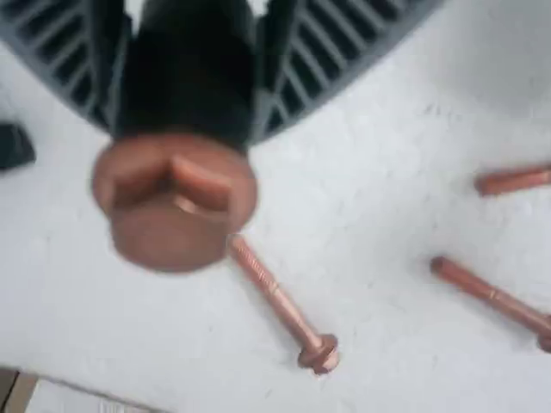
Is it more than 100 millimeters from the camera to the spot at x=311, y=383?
Yes.
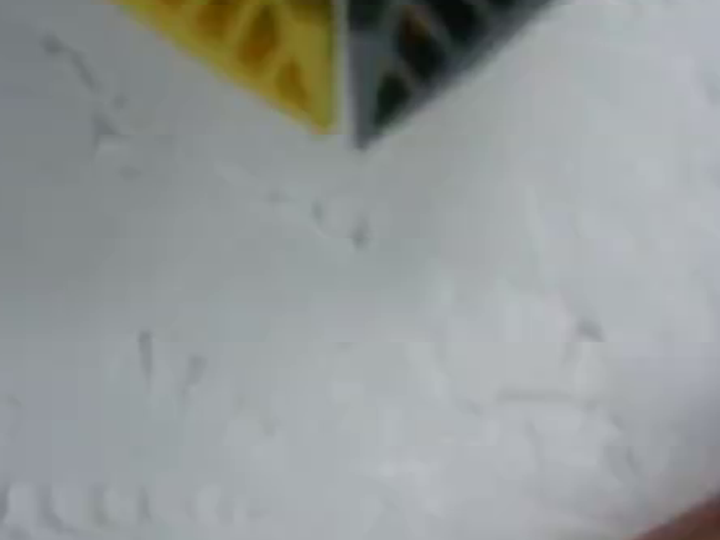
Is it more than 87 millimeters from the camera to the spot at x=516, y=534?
Yes.
